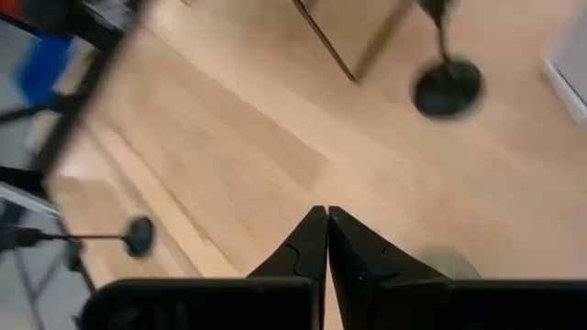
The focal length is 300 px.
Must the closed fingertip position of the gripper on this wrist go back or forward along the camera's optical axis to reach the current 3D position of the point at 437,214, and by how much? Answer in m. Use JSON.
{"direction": "forward", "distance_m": 0.193}

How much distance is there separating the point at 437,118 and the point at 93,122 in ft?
2.244

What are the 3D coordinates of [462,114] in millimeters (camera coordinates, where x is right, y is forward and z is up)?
(175, 308, 56)

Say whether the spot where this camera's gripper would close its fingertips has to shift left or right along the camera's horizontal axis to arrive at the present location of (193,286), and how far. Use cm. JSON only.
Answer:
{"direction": "left", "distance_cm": 2.2}

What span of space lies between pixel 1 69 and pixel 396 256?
4108mm

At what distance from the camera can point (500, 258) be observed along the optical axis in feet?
0.888

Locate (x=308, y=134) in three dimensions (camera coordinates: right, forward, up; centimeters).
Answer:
(1.8, 38.9, 4.4)

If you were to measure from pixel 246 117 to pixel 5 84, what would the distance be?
11.297 ft

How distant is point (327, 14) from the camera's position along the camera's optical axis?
41.3 centimetres

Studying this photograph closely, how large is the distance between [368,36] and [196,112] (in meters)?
0.294

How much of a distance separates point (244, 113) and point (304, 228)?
38.4 centimetres

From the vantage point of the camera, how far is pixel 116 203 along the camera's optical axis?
21.52 inches

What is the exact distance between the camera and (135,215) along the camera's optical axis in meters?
0.516

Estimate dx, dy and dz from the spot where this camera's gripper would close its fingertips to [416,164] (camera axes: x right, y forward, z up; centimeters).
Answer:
(12.2, 21.2, 2.2)

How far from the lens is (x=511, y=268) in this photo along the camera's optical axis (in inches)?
10.46

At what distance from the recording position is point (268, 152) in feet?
1.353

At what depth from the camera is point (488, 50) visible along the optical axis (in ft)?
1.016

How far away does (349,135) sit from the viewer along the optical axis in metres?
0.362

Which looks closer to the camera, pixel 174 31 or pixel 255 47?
pixel 255 47

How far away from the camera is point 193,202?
0.458 meters

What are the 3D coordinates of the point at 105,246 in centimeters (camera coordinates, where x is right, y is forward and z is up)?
(-34.9, 53.9, -14.3)

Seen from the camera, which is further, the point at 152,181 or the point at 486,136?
the point at 152,181

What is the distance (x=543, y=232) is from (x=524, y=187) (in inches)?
1.64

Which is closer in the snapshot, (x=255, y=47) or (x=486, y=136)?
(x=486, y=136)

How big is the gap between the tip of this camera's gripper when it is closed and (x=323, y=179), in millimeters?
259

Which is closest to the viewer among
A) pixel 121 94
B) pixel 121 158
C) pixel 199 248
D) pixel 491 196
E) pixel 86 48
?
pixel 491 196

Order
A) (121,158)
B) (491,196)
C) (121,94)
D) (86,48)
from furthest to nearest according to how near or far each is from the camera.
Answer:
(86,48) > (121,94) > (121,158) > (491,196)
